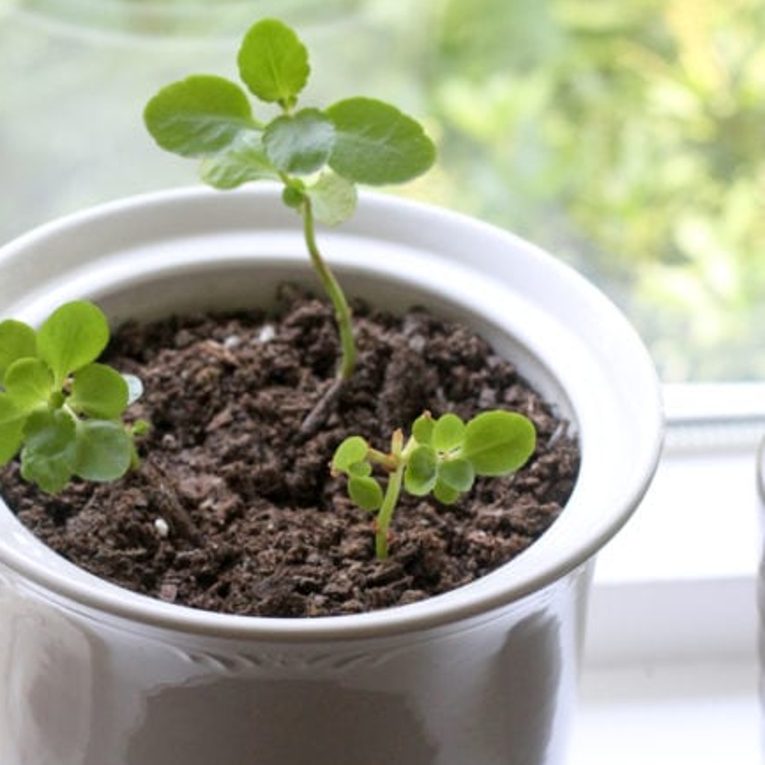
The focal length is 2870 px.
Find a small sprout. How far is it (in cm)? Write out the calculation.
Pixel: (292, 143)
Edge pixels: (189, 76), (355, 193)
Apparent size = sqrt((355 - 189)^2 + (193 - 76)^2) = 203 px
True size ≈ 3.5 cm
Distance = focal length * true size / apparent size = 2870 * 3.5 / 203 = 49.5 cm
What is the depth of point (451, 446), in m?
0.48
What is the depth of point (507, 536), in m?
0.49
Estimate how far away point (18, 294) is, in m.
0.53
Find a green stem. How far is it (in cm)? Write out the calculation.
Pixel: (331, 292)
Edge pixels: (304, 195), (350, 375)
Apparent size = sqrt((350 - 304)^2 + (375 - 195)^2) = 186 px
True size ≈ 3.3 cm
Distance = focal length * true size / apparent size = 2870 * 3.3 / 186 = 50.9 cm
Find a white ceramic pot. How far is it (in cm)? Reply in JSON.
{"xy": [283, 718], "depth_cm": 46.8}
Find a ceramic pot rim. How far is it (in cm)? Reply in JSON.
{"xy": [271, 257], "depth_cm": 54.5}
